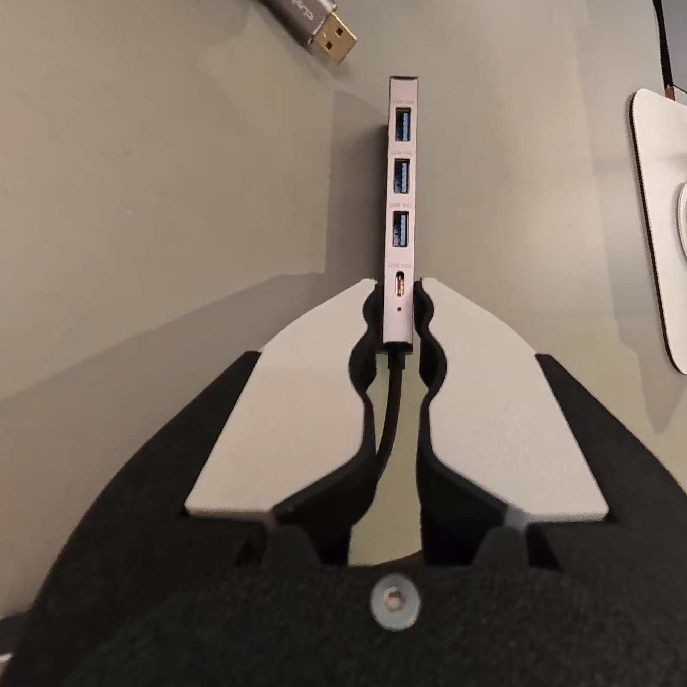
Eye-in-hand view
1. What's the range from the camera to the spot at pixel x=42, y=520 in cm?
About 11.9 centimeters
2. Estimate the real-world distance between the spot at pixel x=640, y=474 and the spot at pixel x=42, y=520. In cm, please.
About 13.6 centimeters
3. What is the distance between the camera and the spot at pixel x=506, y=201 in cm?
About 20.5 centimeters
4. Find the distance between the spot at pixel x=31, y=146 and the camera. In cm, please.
About 11.9 centimeters
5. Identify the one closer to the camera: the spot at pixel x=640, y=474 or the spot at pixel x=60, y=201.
The spot at pixel x=640, y=474
